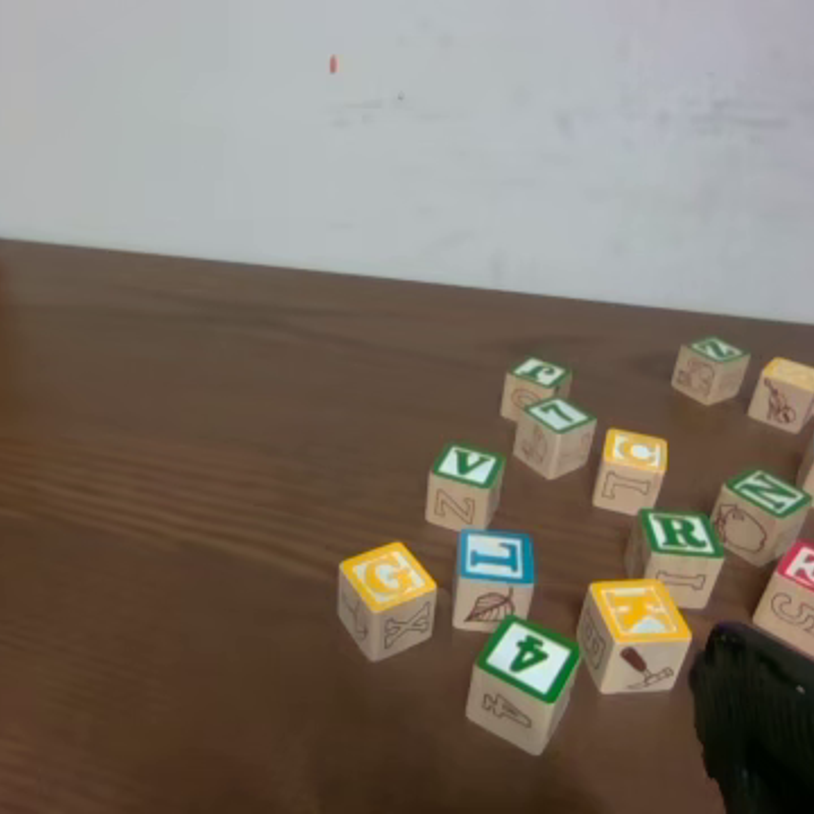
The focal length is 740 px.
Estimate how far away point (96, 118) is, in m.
0.628
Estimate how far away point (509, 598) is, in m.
0.293
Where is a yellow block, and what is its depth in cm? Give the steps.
Pixel: (387, 577)
Endpoints: (356, 588), (419, 563)
Span in the image = √((419 - 356)² + (588 - 563)²) = 68 px
True span ≈ 2.8 cm
Depth = focal length · true span / span in the image = 740 · 2.8 / 68 = 30.5 cm
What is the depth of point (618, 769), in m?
0.255
